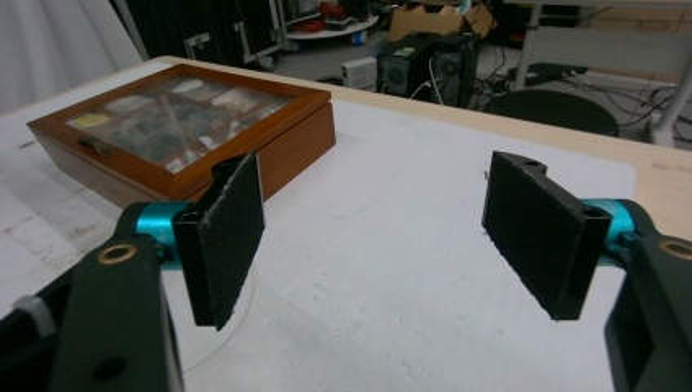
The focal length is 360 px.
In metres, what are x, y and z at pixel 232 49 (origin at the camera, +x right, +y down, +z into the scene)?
(-0.704, -0.905, 2.198)

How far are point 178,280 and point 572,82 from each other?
2.395 metres

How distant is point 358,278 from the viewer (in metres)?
0.259

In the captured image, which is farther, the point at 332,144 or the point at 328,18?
the point at 328,18

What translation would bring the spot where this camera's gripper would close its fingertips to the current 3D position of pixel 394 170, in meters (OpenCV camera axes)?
(0.040, -0.031, 0.246)

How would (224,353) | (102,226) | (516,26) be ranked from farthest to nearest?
1. (516,26)
2. (102,226)
3. (224,353)

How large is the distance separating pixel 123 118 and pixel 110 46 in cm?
173.2

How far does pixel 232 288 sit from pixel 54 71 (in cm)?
201.5

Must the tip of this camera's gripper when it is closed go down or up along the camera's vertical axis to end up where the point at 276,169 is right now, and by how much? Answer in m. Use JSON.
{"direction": "up", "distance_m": 0.031}

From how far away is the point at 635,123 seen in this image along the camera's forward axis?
1.628m

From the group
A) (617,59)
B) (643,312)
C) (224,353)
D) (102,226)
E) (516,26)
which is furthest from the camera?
(516,26)

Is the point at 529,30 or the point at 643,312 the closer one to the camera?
the point at 643,312

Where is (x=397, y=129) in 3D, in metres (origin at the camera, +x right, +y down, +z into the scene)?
(0.061, -0.078, 0.421)

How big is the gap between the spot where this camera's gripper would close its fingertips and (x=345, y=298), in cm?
14.9

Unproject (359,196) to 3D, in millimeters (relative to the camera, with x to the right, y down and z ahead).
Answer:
(13, 1, 330)

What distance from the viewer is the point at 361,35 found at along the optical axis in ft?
9.278

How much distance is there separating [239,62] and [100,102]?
203.0 cm

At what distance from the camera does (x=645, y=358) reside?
0.200ft

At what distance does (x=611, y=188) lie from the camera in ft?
1.032

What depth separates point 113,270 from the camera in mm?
66

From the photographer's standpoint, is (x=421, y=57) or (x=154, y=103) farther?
(x=421, y=57)

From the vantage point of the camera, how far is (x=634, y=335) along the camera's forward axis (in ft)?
0.215

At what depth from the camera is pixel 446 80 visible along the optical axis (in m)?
1.693

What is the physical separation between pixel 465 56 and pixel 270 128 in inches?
62.97

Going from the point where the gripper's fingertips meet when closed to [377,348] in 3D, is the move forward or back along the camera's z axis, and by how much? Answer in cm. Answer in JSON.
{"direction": "forward", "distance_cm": 10.4}

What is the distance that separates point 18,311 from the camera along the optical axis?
0.213ft

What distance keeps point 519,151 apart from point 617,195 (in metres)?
0.096
